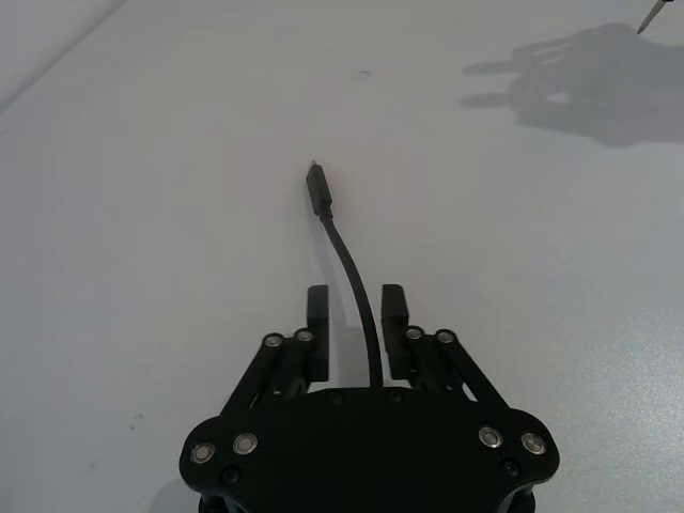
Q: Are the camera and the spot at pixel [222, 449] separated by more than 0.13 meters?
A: no
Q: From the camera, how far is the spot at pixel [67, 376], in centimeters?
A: 18.9 centimeters
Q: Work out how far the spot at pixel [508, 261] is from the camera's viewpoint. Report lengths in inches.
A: 7.6 inches
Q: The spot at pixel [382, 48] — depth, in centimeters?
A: 29.0 centimeters
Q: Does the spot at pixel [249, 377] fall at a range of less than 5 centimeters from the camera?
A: no
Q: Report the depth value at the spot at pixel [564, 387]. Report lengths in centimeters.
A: 16.2 centimeters
